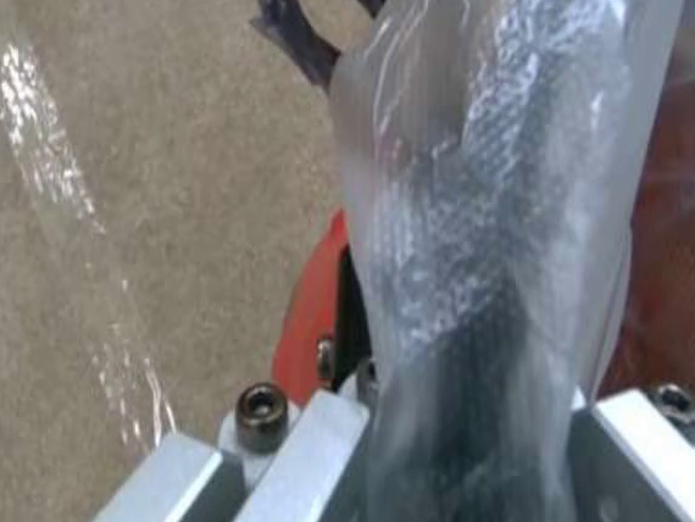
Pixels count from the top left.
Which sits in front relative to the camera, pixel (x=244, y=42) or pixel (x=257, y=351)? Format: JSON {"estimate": "pixel (x=257, y=351)"}
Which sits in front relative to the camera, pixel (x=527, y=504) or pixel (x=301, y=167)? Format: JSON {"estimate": "pixel (x=527, y=504)"}
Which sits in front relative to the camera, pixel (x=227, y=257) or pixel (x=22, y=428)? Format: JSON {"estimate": "pixel (x=22, y=428)"}
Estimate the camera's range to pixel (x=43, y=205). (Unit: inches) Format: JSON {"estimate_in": 19.1}
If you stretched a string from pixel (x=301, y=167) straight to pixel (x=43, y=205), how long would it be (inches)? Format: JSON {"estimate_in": 8.6}
